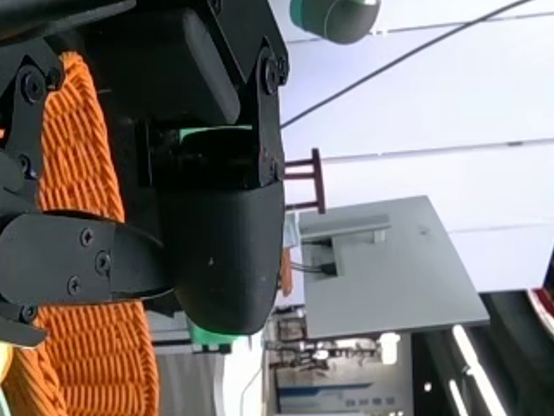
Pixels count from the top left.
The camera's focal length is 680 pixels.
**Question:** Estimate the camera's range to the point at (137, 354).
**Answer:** 0.52 metres

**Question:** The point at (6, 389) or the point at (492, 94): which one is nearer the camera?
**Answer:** The point at (6, 389)

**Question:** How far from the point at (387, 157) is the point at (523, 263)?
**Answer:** 0.71 metres

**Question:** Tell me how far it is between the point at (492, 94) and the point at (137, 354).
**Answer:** 1.93 metres

